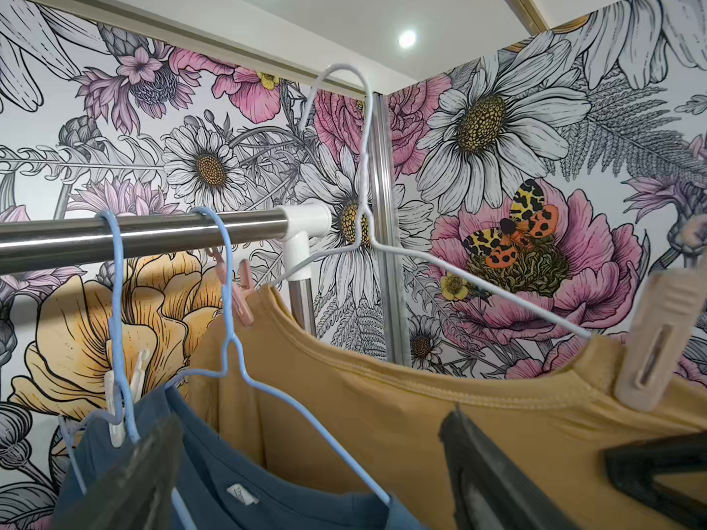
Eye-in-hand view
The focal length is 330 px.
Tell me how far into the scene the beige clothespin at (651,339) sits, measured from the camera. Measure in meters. 0.152m
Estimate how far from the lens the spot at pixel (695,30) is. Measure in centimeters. 45.5cm
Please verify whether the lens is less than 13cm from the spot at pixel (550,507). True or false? true
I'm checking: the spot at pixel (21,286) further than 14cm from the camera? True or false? true
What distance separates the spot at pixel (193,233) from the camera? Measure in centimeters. 19.3cm
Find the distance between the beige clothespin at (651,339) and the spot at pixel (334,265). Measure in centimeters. 51.5cm
